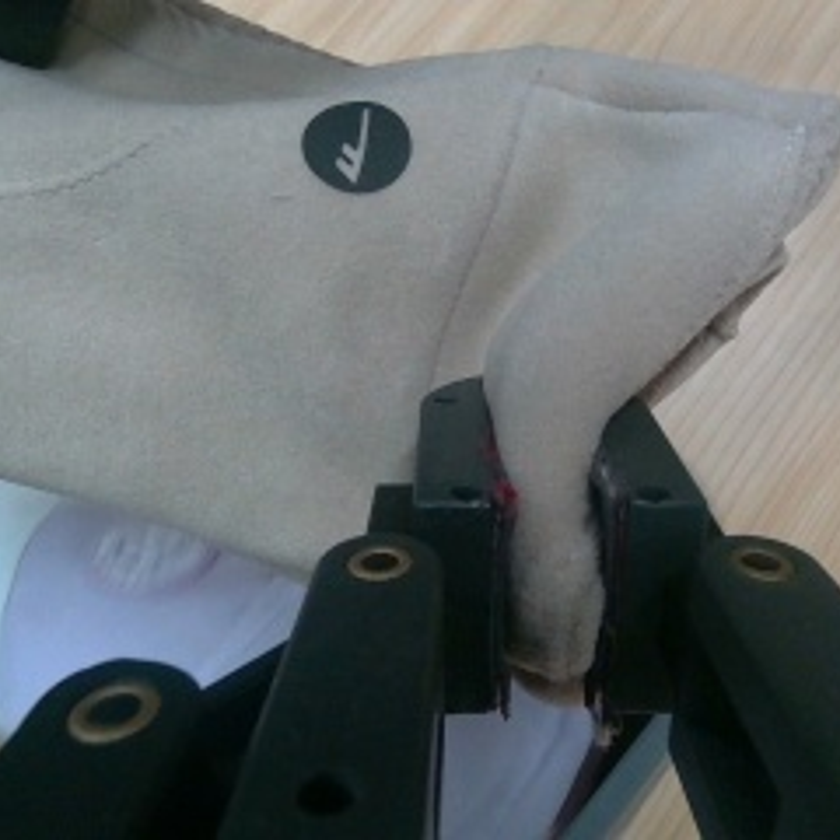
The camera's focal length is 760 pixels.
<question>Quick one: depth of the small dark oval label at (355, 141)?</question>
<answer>about 4.4 in</answer>
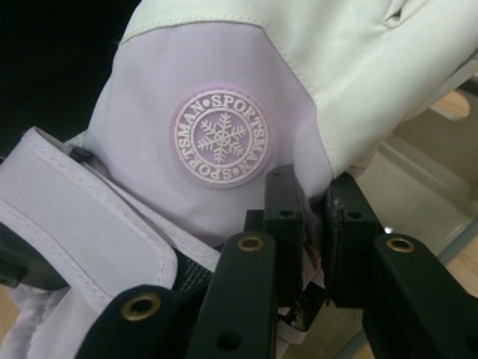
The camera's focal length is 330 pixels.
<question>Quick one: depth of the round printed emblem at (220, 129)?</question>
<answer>about 3.4 in</answer>
